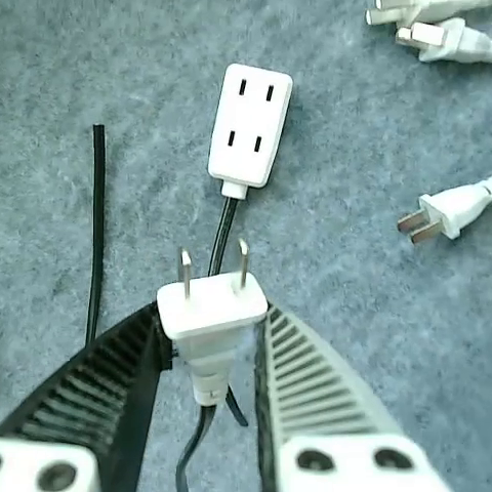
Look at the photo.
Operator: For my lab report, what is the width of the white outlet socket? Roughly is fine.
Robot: 1 inch.
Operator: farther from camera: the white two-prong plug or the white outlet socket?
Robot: The white outlet socket.
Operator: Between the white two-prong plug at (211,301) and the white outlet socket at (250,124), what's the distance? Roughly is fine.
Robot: 5 inches.
